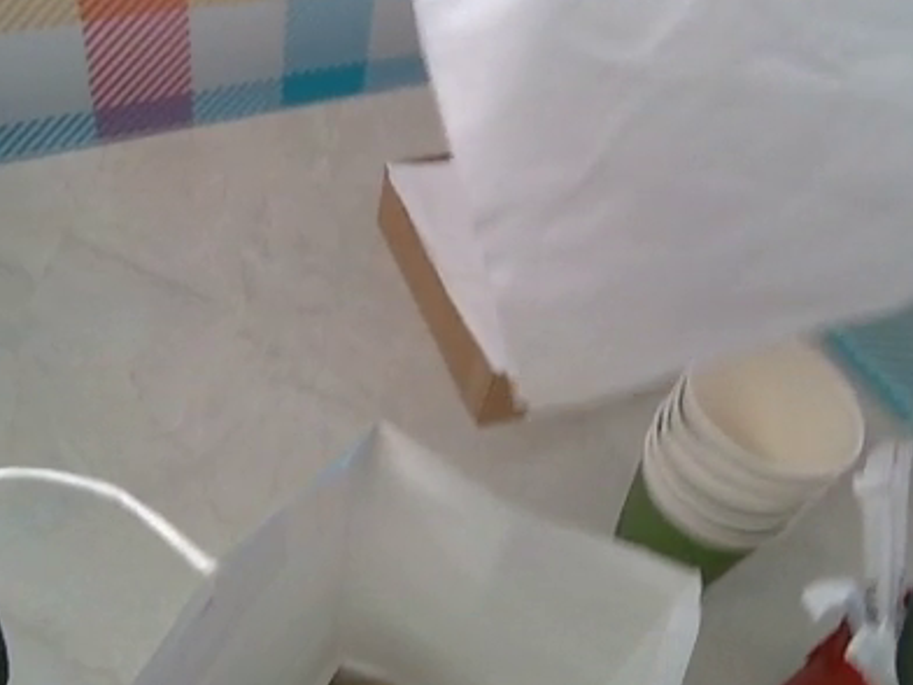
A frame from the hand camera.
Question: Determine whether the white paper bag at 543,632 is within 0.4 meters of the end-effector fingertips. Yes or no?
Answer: Yes.

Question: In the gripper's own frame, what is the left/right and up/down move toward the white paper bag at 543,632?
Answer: 0.035 meters right, then 0.178 meters down.

